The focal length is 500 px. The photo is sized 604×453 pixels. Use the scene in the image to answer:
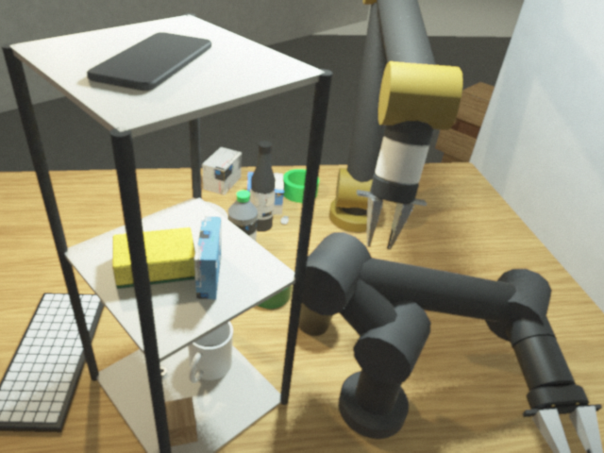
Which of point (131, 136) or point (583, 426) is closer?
point (131, 136)

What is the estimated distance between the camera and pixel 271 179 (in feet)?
3.819

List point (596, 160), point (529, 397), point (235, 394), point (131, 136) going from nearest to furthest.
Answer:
1. point (131, 136)
2. point (529, 397)
3. point (235, 394)
4. point (596, 160)

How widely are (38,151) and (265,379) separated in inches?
21.33

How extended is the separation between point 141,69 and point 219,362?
0.550 metres

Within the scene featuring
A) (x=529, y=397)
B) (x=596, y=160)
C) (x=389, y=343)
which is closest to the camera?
(x=389, y=343)

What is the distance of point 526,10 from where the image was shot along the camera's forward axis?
4.416ft

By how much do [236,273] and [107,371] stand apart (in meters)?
0.371

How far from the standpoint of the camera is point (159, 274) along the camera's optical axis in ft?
2.108

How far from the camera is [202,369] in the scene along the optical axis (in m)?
0.861

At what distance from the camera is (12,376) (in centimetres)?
82.9

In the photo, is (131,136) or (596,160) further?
(596,160)

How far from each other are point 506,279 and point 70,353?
78.5cm

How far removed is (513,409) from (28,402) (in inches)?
32.81

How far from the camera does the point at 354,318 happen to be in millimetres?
737

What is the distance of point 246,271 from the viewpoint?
0.691 m

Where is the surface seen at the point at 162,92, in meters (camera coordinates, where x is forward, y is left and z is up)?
(0.448, 0.128, 0.123)

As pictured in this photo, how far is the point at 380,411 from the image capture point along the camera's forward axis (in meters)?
0.824

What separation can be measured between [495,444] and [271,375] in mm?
390

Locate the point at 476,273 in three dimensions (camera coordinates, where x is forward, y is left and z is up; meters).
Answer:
(1.197, -0.403, -0.109)

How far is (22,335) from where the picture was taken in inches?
36.16

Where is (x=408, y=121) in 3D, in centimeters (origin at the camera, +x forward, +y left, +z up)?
(79.0, -16.3, 16.3)

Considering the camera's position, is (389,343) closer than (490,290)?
Yes
